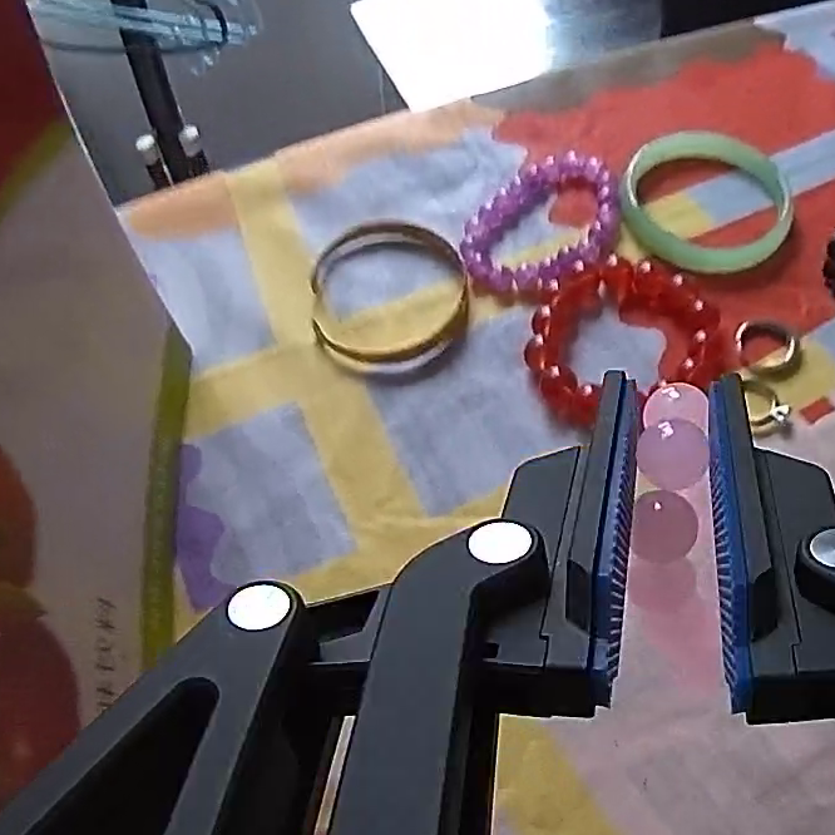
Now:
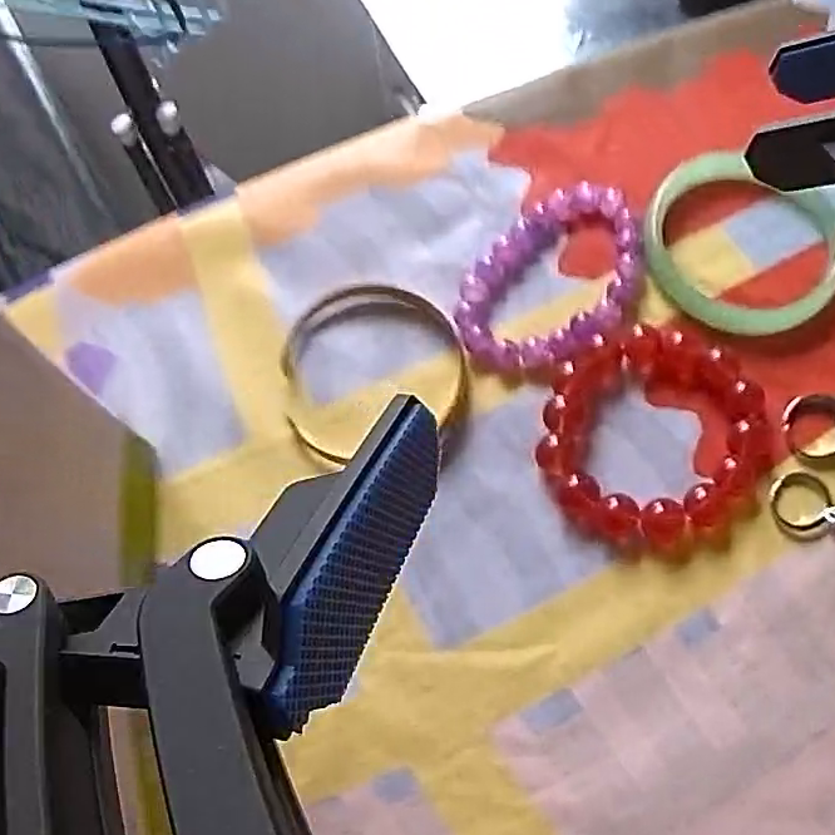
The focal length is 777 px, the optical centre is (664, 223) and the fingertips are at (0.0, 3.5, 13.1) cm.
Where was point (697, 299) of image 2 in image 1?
[665, 241]
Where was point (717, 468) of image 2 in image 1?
[678, 374]
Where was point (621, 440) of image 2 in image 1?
[597, 349]
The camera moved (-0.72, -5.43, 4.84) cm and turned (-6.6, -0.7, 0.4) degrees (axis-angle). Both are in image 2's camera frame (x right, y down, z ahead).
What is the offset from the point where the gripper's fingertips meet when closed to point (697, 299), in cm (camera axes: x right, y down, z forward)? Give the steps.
Match in image 1: (665, 241)
Lens distortion: small
Without the rotation = (665, 241) rotated by (6.6, 0.7, -0.4) degrees = (674, 151)
Parallax in y = 151 - 299 = -148 px
Pixels from centre = 151 - 223 = -72 px
Depth = (focal length * move down - pixels from centre * move ahead) / parallax = (777 * (-5.43) - (-72) * 4.84) / (-148) = (-4219.11 - (-348.48)) / (-148) = -3870.63 / (-148) = 26.2 cm
Right of the camera = (x - centre x) * depth / focal length = (697 - 664) * 26.2 / 777 = 1.1 cm
Down from the camera = (y - centre y) * depth / focal length = (299 - 223) * 26.2 / 777 = 2.6 cm
Offset = (right, down, depth) - fingertips = (1.1, 2.6, 26.2) - (0.0, 3.5, 13.1) = (1.1, -0.9, 13.1) cm
Between the fingers? no
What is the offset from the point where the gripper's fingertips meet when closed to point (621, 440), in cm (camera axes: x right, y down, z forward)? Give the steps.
Match in image 1: (597, 349)
Lens distortion: small
Without the rotation = (597, 349) rotated by (6.6, 0.7, -0.4) degrees = (608, 259)
Parallax in y = 259 - 440 = -181 px
Pixels from centre = 259 - 223 = 36 px
Depth = (focal length * move down - pixels from centre * move ahead) / parallax = (777 * (-5.43) - 36 * 4.84) / (-181) = (-4219.11 - 174.24) / (-181) = -4393.35 / (-181) = 24.3 cm
Right of the camera ≈ -1.4 cm
Down from the camera ≈ 7.0 cm
Offset = (right, down, depth) - fingertips = (-1.4, 7.0, 24.3) - (0.0, 3.5, 13.1) = (-1.4, 3.5, 11.2) cm
Between the fingers? no
